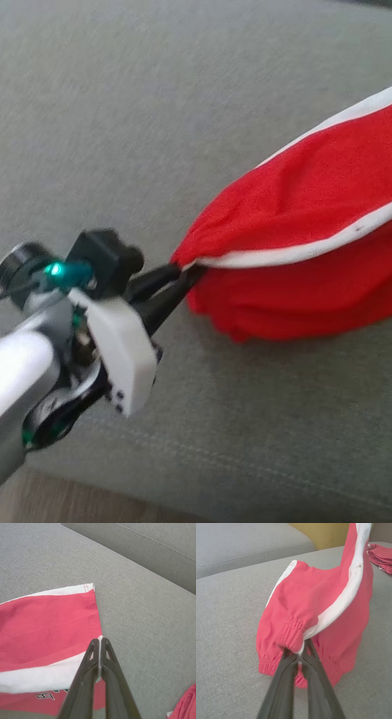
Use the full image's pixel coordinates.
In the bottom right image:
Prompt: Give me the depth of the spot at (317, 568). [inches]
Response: 14.8 in

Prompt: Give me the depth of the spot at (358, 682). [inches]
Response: 7.6 in

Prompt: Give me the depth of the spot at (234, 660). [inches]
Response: 7.9 in

